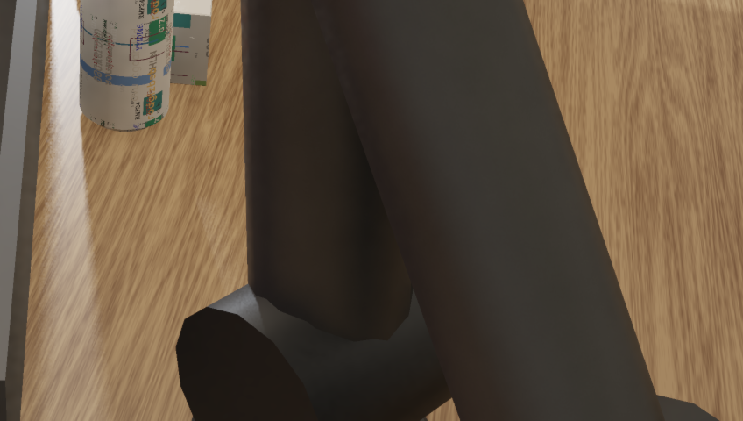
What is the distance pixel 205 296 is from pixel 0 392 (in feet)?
0.814

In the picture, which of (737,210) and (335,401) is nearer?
(335,401)

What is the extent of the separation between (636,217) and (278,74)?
1.615 ft

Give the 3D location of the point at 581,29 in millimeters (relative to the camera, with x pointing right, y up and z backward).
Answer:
(185, 160, -1229)

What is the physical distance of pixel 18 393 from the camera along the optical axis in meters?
0.771

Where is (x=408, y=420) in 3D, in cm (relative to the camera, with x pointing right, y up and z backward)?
(1.9, -10.6, -70.1)

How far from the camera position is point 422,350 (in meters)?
0.687

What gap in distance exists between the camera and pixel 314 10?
22.03 inches

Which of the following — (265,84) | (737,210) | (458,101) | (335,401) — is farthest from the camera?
(737,210)

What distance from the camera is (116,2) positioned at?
94.5 cm

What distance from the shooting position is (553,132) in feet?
1.809

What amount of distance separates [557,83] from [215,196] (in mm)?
332

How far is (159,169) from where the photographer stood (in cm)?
98.9

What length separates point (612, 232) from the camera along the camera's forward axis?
100.2 cm

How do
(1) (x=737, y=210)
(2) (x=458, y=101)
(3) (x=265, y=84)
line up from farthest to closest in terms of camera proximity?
(1) (x=737, y=210)
(3) (x=265, y=84)
(2) (x=458, y=101)

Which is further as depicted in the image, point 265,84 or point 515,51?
point 265,84

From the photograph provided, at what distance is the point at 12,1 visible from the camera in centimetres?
113.3

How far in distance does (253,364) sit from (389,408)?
0.070m

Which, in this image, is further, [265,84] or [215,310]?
[215,310]

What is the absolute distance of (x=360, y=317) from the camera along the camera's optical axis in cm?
65.6

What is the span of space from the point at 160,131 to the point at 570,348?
544mm

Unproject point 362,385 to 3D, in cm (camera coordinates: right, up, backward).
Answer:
(-0.4, -8.3, -66.0)
